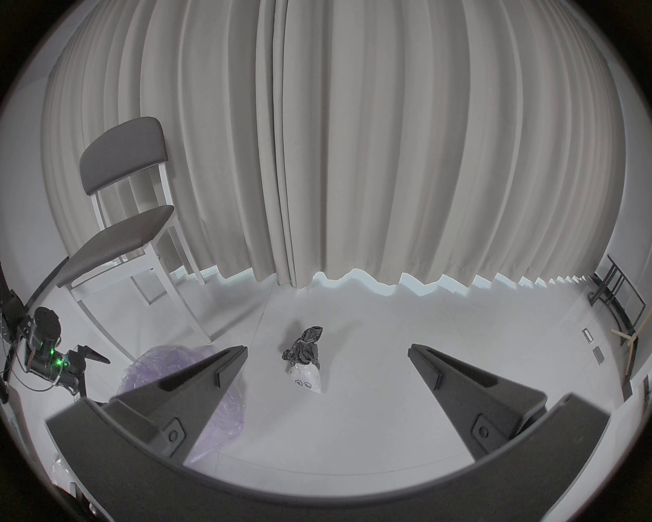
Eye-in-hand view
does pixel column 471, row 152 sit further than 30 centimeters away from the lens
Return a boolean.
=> true
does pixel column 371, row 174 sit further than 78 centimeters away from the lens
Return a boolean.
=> false
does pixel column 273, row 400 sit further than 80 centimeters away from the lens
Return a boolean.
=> false
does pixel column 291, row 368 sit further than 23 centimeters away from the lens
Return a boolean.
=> true
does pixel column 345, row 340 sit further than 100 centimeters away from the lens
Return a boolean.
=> false
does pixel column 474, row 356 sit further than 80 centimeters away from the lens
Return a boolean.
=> false
